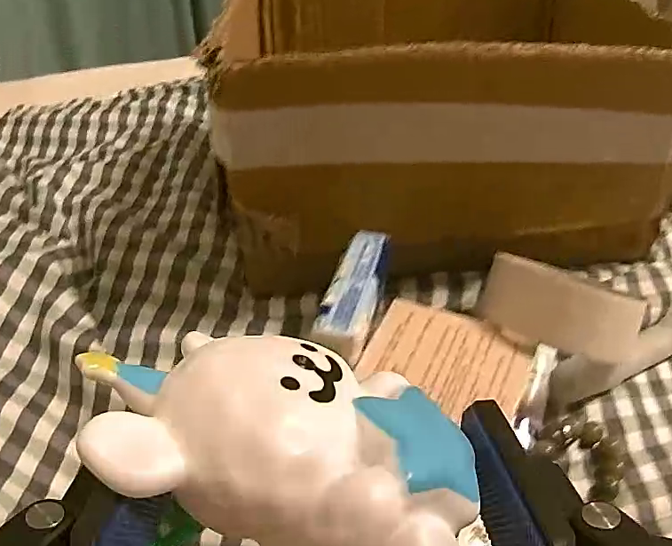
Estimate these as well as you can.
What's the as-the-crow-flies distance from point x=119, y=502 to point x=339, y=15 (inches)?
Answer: 16.5
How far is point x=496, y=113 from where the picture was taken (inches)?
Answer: 9.4
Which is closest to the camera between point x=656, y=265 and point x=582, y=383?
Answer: point x=582, y=383
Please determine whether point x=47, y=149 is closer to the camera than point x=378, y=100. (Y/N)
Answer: N
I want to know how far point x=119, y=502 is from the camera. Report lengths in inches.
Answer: 3.1
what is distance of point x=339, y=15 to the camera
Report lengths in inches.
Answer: 16.2
